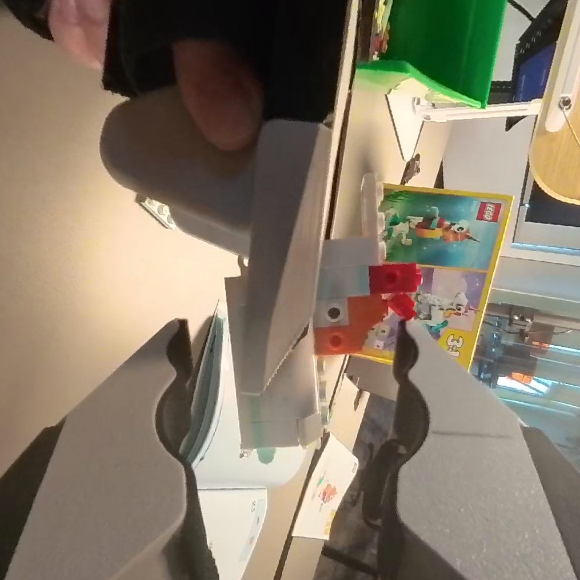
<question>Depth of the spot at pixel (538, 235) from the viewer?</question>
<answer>4985 mm</answer>
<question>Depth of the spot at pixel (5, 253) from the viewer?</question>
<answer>173 mm</answer>
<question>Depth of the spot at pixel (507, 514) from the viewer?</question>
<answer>68 mm</answer>
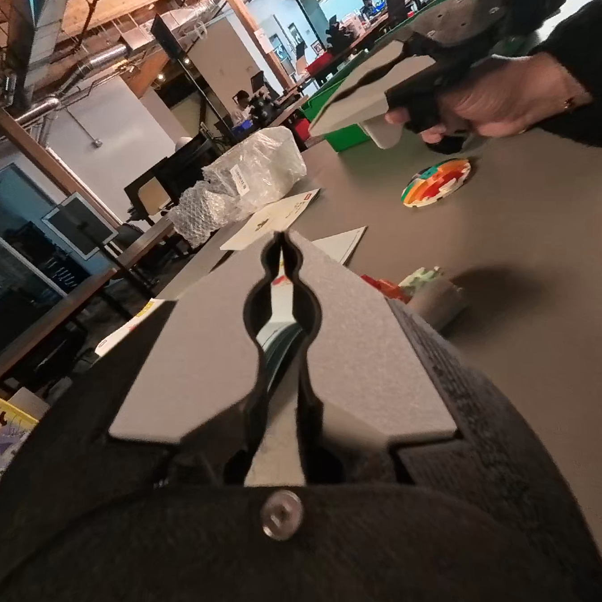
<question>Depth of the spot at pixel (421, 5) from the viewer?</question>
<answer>1702 mm</answer>
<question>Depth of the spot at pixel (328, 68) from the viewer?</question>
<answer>4143 mm</answer>
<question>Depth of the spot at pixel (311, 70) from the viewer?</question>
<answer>4246 mm</answer>
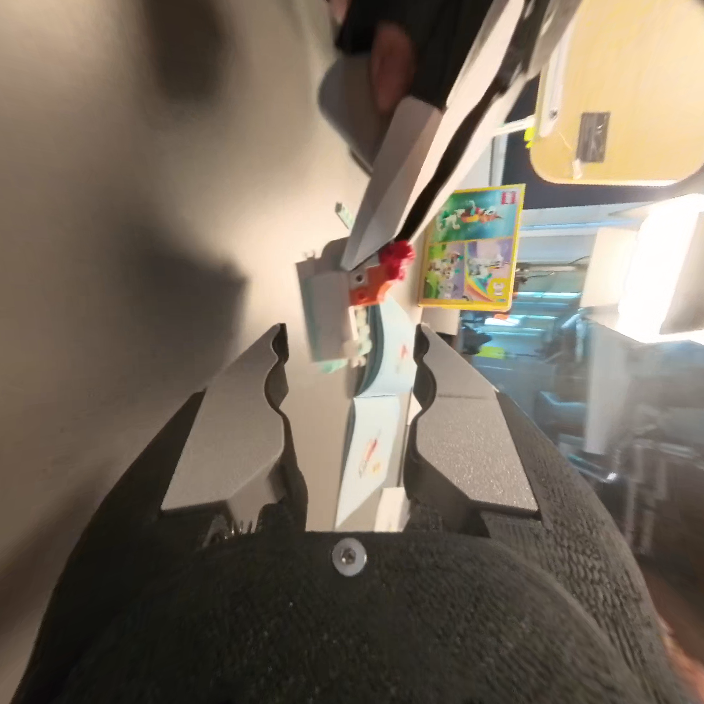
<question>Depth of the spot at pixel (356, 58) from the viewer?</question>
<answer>114 mm</answer>
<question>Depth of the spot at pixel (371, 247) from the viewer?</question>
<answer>128 mm</answer>
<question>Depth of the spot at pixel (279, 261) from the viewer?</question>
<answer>166 mm</answer>
